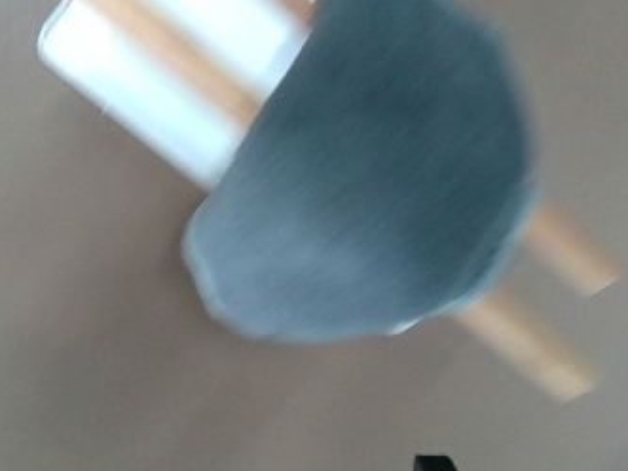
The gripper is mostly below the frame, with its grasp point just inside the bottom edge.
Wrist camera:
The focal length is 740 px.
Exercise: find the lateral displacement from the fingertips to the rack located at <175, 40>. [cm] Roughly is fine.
2 cm left

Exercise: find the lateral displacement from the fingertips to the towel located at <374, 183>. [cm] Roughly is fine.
5 cm right

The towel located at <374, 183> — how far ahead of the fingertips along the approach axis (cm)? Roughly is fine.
5 cm

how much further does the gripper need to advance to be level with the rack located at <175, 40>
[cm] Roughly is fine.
13 cm

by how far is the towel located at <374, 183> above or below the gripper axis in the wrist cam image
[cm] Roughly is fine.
6 cm up

